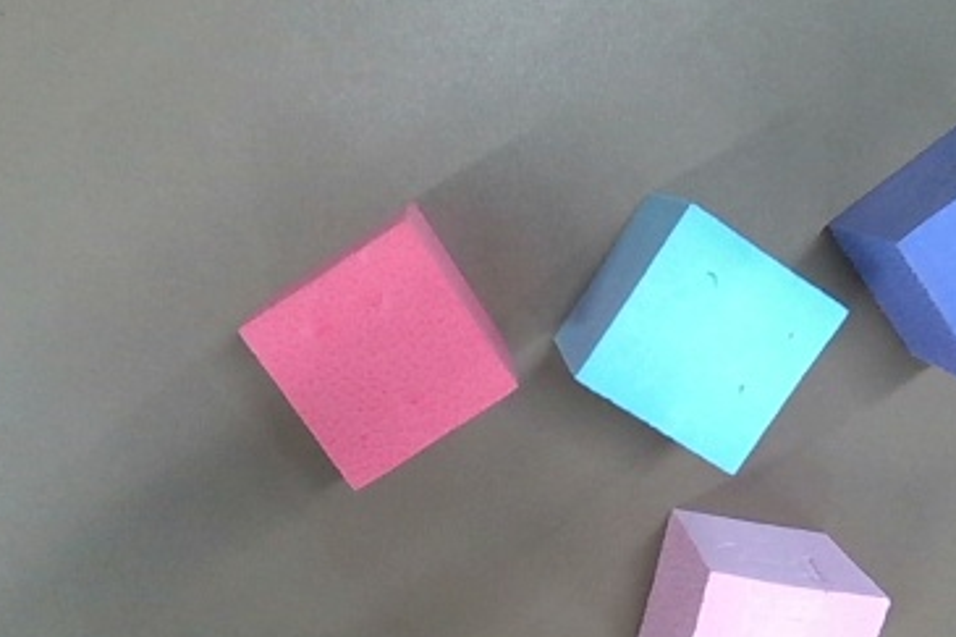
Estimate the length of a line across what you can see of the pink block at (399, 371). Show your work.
True size ~ 5.9 cm
Endpoints: (328, 269), (443, 434)
Size in the image = sqrt((443 - 328)**2 + (434 - 269)**2) = 201 px
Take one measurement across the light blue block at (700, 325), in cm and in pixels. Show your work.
True size ~ 6.0 cm
Endpoints: (640, 416), (753, 246)
Size in the image = sqrt((753 - 640)**2 + (416 - 246)**2) = 204 px
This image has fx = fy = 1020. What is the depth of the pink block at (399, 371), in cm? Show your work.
Depth = focal length * true size / size in the image = 1020 * 5.9 / 201 = 29.9 cm
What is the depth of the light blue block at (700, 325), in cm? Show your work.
Depth = focal length * true size / size in the image = 1020 * 6.0 / 204 = 30.0 cm
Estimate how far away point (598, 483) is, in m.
0.373
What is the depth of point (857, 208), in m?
0.343
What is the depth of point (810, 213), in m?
0.349
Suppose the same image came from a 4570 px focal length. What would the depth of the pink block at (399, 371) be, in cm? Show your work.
Depth = focal length * true size / size in the image = 4570 * 5.9 / 201 = 134.1 cm
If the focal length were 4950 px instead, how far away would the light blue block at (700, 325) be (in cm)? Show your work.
Depth = focal length * true size / size in the image = 4950 * 6.0 / 204 = 145.6 cm
